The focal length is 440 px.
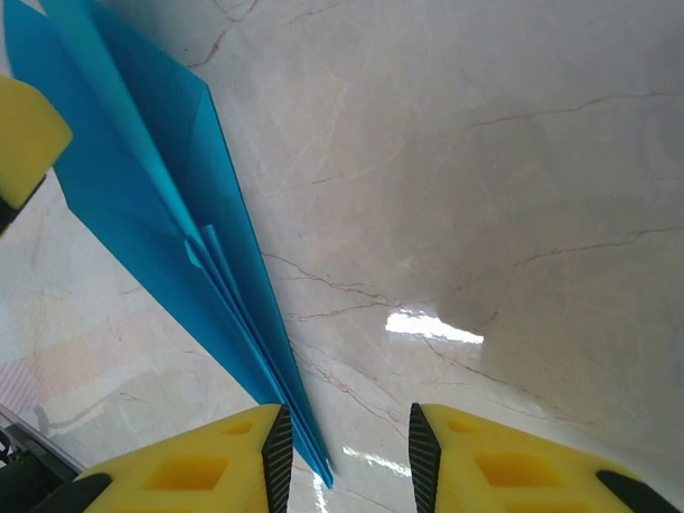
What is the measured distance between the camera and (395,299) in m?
0.111

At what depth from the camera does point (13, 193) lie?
0.292 feet

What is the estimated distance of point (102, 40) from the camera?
0.447 feet

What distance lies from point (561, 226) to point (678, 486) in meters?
0.054

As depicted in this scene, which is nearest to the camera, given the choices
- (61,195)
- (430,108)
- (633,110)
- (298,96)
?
(633,110)

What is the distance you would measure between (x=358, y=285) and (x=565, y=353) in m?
0.052

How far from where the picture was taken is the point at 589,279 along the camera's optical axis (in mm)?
82

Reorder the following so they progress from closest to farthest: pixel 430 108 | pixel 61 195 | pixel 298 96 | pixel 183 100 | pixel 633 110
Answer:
pixel 633 110, pixel 430 108, pixel 298 96, pixel 183 100, pixel 61 195

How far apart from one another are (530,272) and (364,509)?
102 millimetres

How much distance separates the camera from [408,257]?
10.5 centimetres

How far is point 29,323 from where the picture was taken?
33.5cm

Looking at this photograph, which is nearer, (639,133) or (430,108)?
(639,133)

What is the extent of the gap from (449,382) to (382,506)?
0.190ft

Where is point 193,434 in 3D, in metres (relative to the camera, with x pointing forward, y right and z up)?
(0.075, -0.026, -0.031)

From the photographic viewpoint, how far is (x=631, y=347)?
8.0 cm

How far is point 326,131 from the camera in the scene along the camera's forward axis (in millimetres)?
110

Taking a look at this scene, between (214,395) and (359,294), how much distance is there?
10.1 cm

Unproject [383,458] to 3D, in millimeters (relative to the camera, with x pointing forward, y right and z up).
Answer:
(131, 12, -61)

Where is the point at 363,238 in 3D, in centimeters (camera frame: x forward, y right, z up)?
(11.2, 0.5, 0.5)

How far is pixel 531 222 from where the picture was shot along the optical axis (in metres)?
0.085

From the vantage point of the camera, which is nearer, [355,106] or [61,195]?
[355,106]

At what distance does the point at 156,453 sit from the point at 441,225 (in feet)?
0.230
